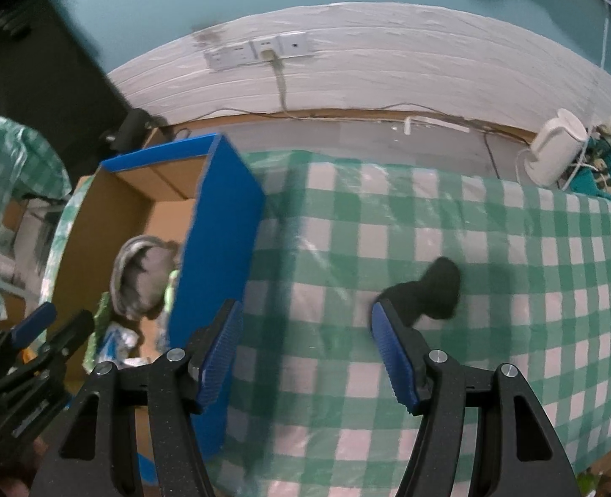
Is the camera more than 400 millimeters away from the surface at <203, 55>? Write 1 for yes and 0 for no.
1

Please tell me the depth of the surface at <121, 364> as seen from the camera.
around 245 millimeters

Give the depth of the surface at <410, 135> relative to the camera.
around 742 millimeters

